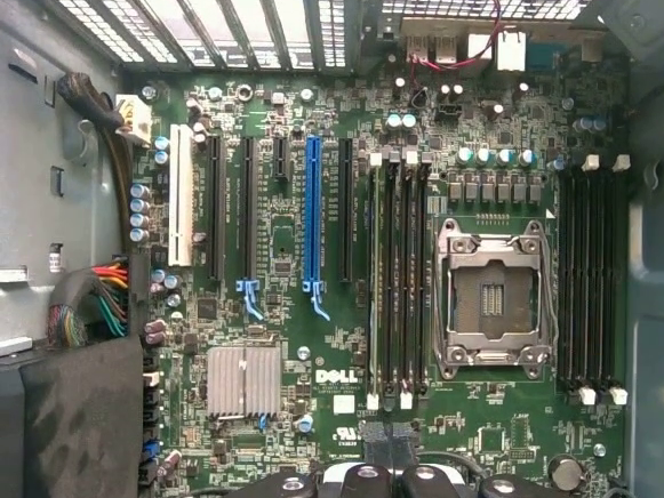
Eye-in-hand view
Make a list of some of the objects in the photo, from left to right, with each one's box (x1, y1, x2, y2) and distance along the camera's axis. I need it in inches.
- multicolored wire bundle: [48, 260, 129, 347]; 10.1 in
- black cable: [49, 268, 104, 311]; 8.8 in
- black cable: [57, 72, 133, 252]; 8.8 in
- white expansion slot: [168, 124, 193, 266]; 10.9 in
- silver heatsink: [207, 346, 281, 418]; 11.1 in
- blue expansion slot: [303, 136, 330, 321]; 11.1 in
- black cable: [417, 451, 489, 479]; 11.3 in
- silver CPU socket: [432, 218, 552, 379]; 11.6 in

